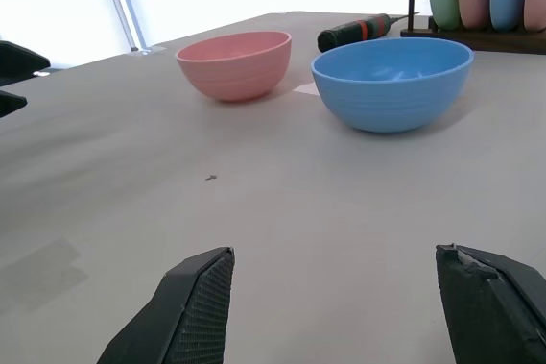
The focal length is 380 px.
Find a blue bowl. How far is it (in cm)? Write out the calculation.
Location: (415, 96)
Endpoints: (317, 84), (462, 84)
Size in the image = 462 − 317 = 145 px
Actual size ≈ 11.0 cm
Depth = focal length × actual size ÷ size in the image = 380 × 11.0 ÷ 145 = 28.8 cm
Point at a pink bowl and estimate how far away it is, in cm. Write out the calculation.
Location: (237, 67)
Endpoints: (186, 76), (288, 58)
Size in the image = √((288 − 186)² + (76 − 58)²) = 104 px
Actual size ≈ 10.9 cm
Depth = focal length × actual size ÷ size in the image = 380 × 10.9 ÷ 104 = 39.8 cm
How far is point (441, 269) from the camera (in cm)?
9.8
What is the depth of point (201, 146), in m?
0.351
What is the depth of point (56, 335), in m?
0.190
